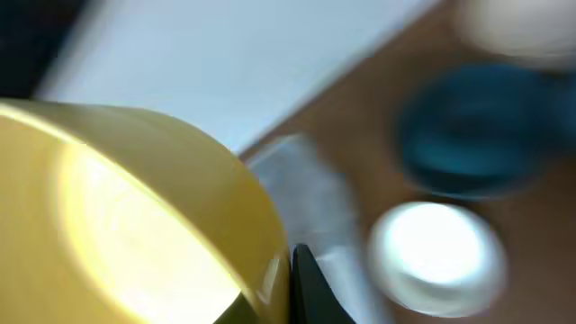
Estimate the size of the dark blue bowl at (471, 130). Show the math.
Physical size ~ 16.1 cm
Opposite edges: (466, 199), (477, 65)
Size in pixels = sqrt((477 - 466)**2 + (199 - 65)**2) = 134 px
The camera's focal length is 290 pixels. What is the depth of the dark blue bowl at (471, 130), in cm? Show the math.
Distance = focal length * physical size / size in pixels = 290 * 16.1 / 134 = 34.8 cm
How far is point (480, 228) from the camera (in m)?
0.336
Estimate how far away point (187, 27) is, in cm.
42.5
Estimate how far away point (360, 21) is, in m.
0.485
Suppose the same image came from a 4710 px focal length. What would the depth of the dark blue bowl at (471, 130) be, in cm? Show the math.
Distance = focal length * physical size / size in pixels = 4710 * 16.1 / 134 = 565.9 cm
